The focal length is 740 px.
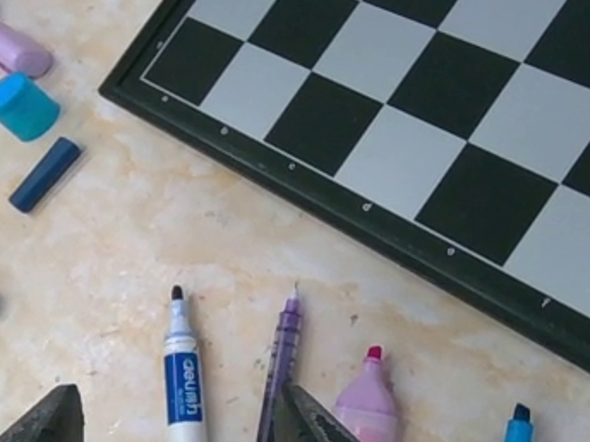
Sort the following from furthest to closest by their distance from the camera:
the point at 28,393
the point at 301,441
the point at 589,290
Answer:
the point at 28,393
the point at 589,290
the point at 301,441

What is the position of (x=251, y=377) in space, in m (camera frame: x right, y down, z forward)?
(-0.018, 0.062, 0.291)

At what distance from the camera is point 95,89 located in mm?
370

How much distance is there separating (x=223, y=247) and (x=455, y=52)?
0.389 feet

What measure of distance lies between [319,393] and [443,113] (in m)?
0.114

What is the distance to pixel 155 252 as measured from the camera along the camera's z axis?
32.5cm

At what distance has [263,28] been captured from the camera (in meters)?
0.329

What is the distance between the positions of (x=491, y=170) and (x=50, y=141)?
0.212 metres

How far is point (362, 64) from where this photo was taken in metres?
0.309

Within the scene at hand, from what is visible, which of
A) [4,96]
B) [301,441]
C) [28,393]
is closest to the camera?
[301,441]

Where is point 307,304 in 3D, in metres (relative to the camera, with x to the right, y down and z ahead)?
(0.004, 0.033, 0.297)

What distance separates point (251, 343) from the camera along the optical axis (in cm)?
29.7

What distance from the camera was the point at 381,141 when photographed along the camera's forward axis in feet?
0.963

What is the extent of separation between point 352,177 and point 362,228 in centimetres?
2.2

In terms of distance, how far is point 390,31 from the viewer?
31.1 centimetres

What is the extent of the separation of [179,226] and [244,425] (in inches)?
3.70

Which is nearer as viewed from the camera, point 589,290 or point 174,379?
point 589,290

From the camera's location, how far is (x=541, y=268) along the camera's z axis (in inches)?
10.23

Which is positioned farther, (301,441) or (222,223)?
(222,223)

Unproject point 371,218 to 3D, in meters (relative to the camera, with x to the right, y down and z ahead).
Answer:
(0.027, 0.000, 0.283)

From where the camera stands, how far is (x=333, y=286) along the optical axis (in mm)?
298

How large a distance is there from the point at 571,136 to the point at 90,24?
24.2cm

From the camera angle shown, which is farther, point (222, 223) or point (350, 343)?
point (222, 223)
